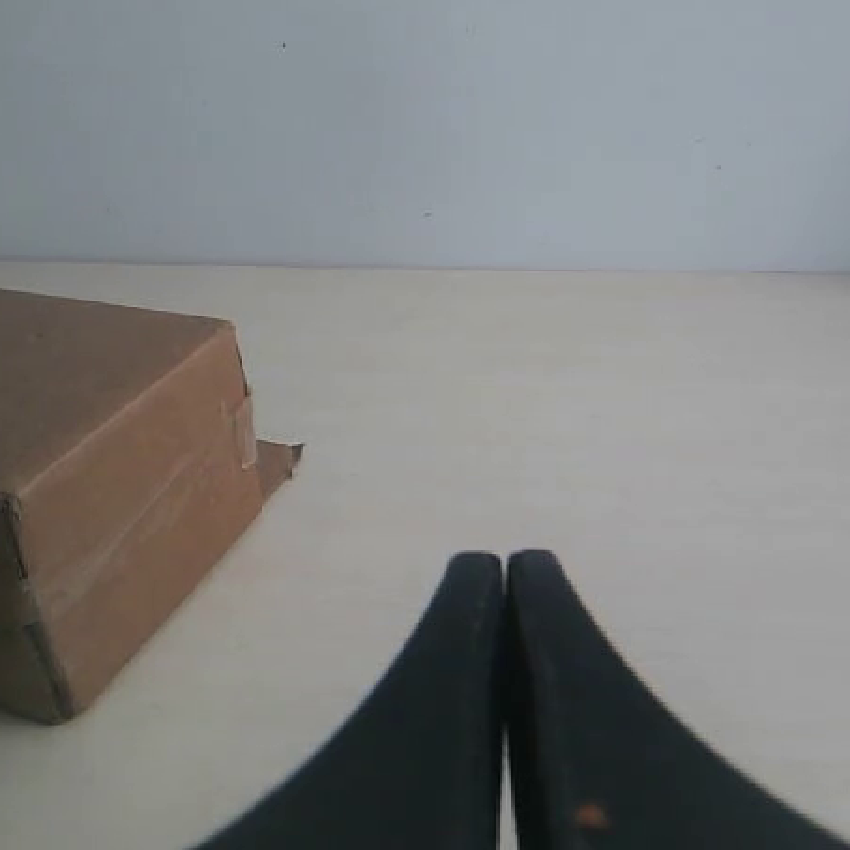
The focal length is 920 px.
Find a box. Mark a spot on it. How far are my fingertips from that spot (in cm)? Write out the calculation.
Where the fingertips would meet: pixel (505, 626), depth ≈ 12.0 cm
Box: pixel (75, 493), depth ≈ 31.7 cm
Ahead = object depth − fingertip depth = 31.7 − 12.0 = 19.7 cm
Right of the fingertips ≈ -14.4 cm
Down from the fingertips ≈ 0.9 cm
Distance = √(ahead² + right² + down²) = √(19.7² + (-14.4)² + 0.9²) = 24.4 cm
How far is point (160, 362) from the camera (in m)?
0.36
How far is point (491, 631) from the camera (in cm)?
9.5
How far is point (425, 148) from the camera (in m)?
0.64
